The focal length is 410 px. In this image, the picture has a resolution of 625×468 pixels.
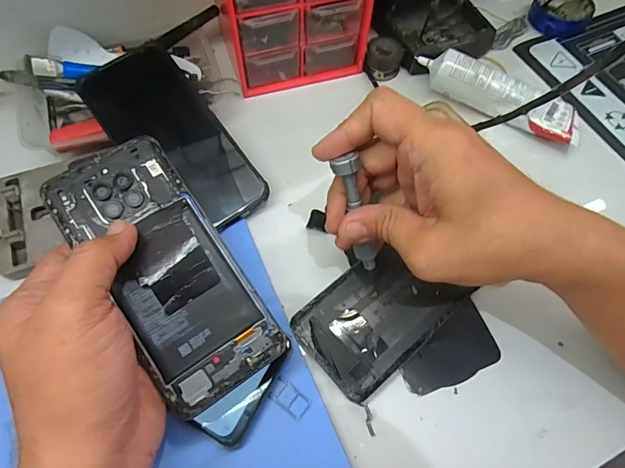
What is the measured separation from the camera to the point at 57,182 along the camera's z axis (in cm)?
24.2

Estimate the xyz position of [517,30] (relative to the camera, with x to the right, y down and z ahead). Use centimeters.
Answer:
(22.4, -22.2, 44.1)

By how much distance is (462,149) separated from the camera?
0.196 meters

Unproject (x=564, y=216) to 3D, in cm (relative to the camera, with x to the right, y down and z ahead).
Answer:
(12.7, -0.9, 20.4)

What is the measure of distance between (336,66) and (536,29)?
23.8 centimetres

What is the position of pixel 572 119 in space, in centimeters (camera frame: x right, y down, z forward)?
(23.9, -10.6, 37.1)

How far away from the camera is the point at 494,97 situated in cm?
36.9

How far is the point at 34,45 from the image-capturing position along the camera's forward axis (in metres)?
0.359

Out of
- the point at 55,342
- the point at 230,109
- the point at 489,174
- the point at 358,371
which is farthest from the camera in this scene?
the point at 230,109

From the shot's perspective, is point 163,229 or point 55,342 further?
point 163,229

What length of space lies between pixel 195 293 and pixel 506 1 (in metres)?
0.478

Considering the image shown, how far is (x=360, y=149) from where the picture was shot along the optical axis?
238mm

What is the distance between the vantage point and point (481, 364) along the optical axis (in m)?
0.286

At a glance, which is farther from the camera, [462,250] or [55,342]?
[462,250]

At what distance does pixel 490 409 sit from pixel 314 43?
0.331m

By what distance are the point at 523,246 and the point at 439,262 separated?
0.040m

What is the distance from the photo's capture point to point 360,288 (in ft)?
0.981

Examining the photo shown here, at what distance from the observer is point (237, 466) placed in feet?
0.813

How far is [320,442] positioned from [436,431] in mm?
77

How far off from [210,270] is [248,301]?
0.030 metres

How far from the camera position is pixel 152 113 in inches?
12.88

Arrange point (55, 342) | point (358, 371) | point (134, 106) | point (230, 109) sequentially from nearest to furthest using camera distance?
point (55, 342) → point (358, 371) → point (134, 106) → point (230, 109)

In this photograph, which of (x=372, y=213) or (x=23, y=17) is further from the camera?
(x=23, y=17)
